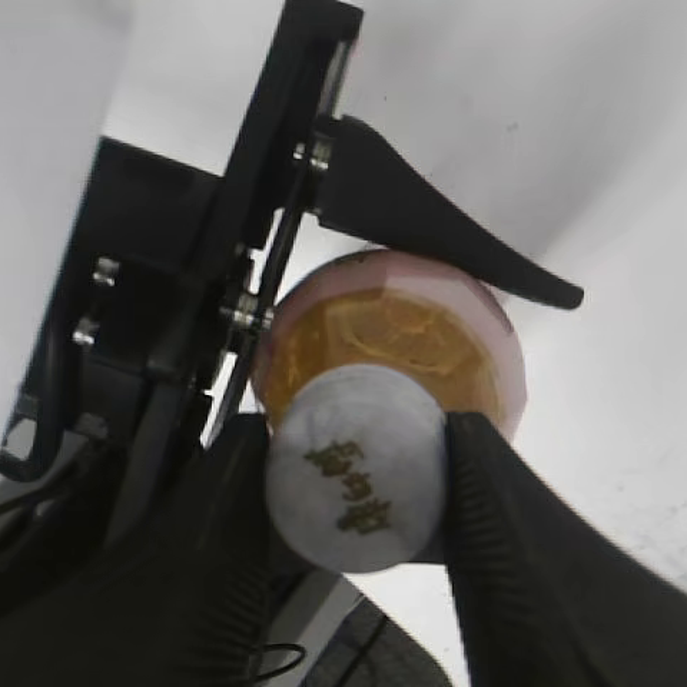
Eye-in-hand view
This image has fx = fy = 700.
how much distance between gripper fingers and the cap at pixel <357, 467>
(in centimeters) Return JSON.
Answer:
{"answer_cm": 1.6}
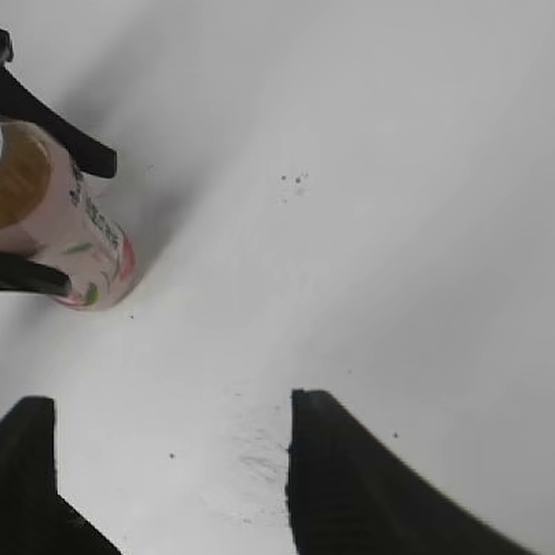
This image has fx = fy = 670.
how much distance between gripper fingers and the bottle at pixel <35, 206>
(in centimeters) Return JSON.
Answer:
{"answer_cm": 18.8}
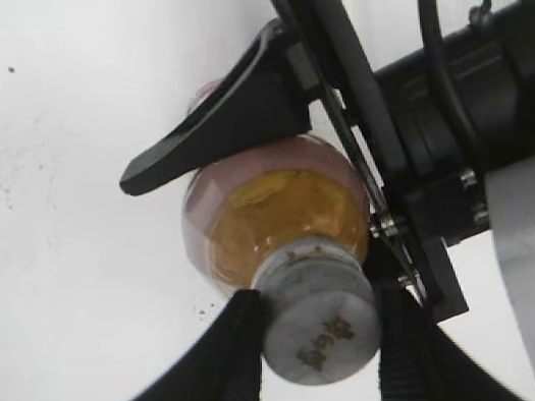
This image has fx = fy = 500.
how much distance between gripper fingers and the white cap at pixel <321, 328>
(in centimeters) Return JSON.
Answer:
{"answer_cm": 0.6}
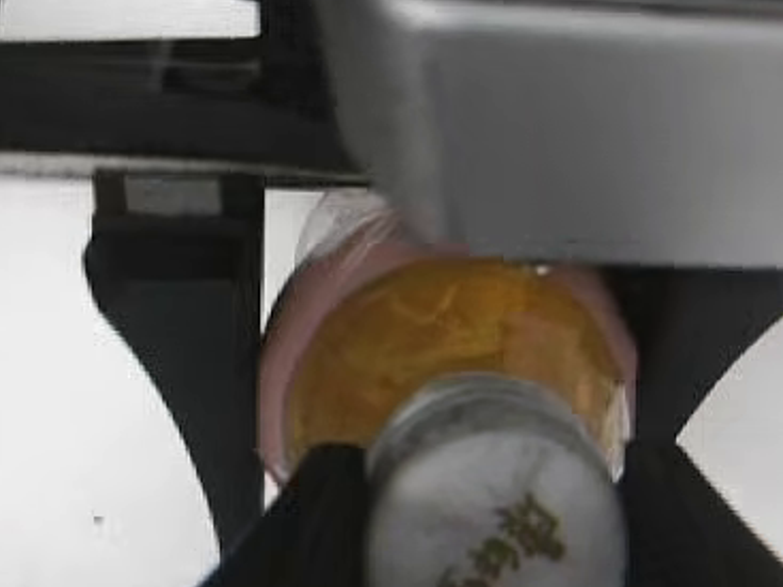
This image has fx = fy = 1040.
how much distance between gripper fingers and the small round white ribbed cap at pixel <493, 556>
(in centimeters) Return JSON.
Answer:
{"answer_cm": 1.1}
